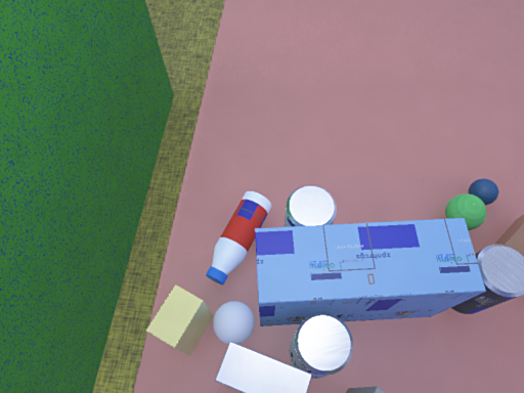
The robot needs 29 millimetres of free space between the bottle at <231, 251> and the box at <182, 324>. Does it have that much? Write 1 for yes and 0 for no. 1
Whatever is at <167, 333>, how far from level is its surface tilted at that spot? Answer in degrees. 0
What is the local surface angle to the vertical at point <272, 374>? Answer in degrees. 90
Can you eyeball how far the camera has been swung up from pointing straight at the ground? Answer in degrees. 26
